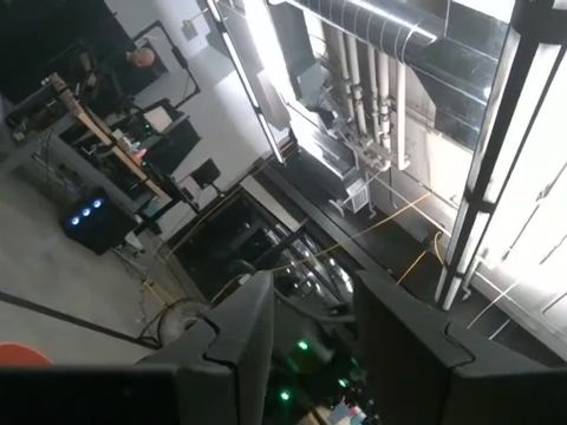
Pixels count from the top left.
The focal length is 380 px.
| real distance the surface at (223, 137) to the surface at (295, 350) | 15.8 ft |
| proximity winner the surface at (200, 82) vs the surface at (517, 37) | the surface at (517, 37) |
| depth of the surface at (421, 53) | 7.4 ft |
